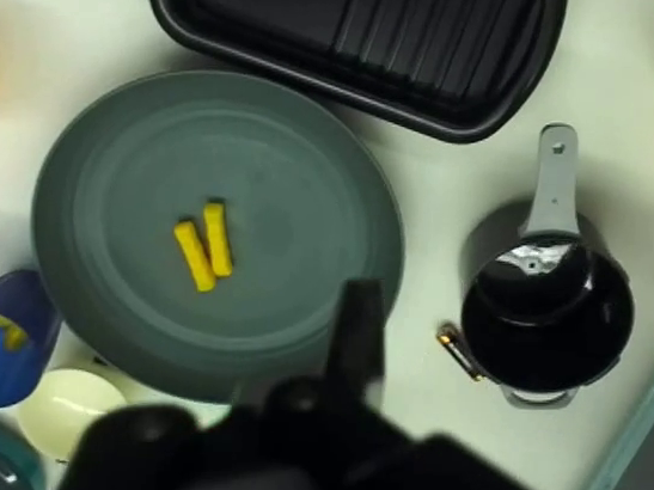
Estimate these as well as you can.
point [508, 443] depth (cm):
70
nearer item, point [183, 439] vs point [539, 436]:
point [183, 439]
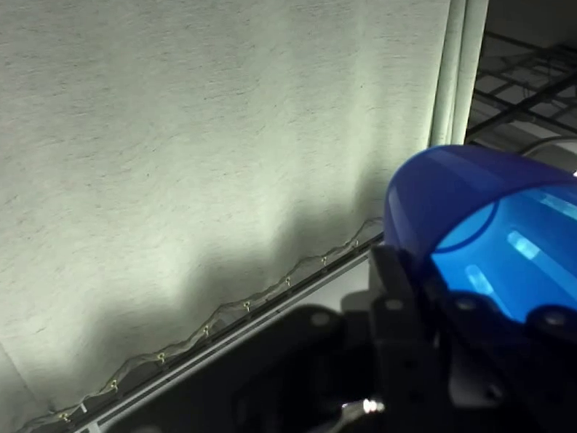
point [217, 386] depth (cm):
10
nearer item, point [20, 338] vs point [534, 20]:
point [20, 338]
